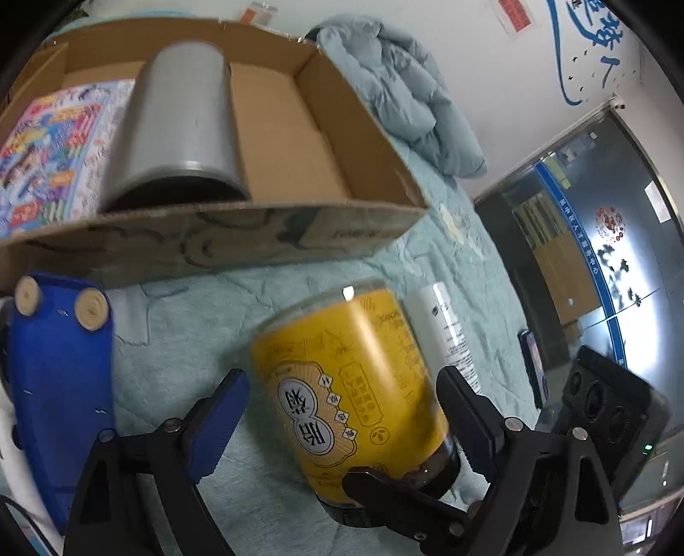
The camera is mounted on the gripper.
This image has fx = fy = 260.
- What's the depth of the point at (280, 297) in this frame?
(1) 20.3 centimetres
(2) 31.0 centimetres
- 1
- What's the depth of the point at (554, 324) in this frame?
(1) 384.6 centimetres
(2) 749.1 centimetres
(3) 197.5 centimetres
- 3
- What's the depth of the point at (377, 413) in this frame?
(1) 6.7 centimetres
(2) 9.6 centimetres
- 2
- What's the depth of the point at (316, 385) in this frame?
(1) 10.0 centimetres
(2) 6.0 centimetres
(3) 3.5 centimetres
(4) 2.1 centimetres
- 1
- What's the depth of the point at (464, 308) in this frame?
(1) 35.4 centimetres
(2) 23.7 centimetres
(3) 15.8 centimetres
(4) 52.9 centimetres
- 1
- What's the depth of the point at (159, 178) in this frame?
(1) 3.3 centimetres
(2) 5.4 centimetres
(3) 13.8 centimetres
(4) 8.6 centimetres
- 4
